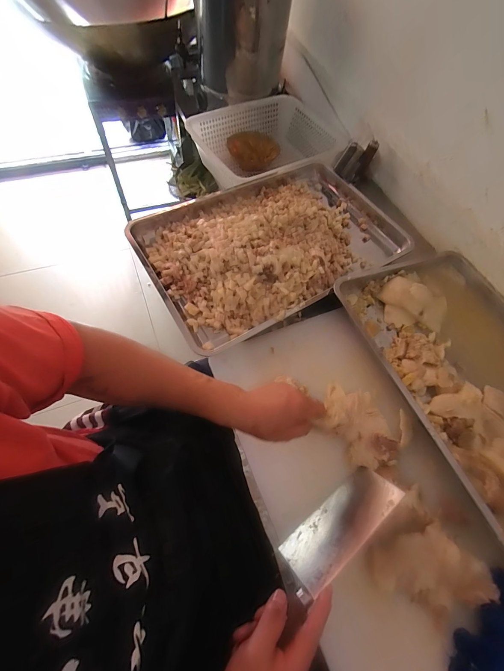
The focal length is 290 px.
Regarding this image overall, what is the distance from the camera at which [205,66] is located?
97.1 cm

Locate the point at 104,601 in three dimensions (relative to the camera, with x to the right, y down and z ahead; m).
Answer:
(-0.121, 0.218, 0.239)

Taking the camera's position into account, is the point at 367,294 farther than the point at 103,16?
No

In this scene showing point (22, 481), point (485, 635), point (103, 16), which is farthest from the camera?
point (103, 16)

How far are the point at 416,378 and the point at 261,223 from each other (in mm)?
450

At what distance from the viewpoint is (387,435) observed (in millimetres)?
498

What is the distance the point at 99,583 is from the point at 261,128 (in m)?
1.268

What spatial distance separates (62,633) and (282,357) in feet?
1.449

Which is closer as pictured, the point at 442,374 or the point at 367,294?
the point at 442,374

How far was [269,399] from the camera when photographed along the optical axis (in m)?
0.393

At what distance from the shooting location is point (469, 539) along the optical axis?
0.441 metres

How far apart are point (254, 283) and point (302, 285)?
103 mm

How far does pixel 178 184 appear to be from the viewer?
1.129m

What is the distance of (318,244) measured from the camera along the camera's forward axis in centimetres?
67.2

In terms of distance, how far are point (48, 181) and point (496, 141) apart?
1.938 metres

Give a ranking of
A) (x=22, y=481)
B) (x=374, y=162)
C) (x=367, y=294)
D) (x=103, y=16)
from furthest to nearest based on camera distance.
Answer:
(x=103, y=16) → (x=374, y=162) → (x=367, y=294) → (x=22, y=481)

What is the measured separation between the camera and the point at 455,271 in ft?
2.356

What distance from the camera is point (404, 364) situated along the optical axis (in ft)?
1.856

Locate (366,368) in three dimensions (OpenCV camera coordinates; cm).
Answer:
(21.9, 6.4, 56.2)

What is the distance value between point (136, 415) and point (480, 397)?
2.033 ft

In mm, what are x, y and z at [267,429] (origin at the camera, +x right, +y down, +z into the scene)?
(21, 124, 385)

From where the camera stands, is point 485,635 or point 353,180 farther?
point 353,180

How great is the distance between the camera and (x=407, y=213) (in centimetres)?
83.2
